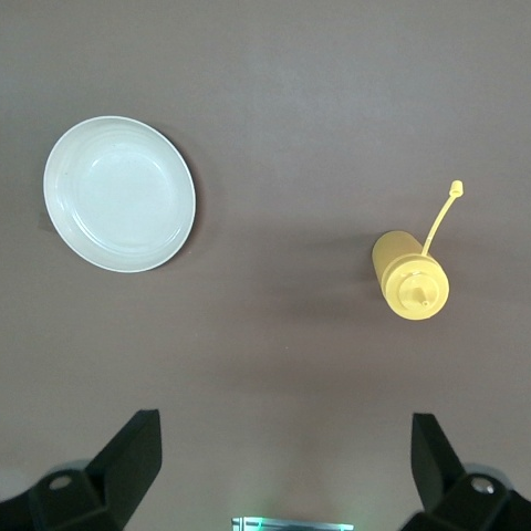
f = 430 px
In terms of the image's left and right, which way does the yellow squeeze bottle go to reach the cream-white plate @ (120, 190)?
left
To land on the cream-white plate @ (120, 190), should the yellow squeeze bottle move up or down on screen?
up
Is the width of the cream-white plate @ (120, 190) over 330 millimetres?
No
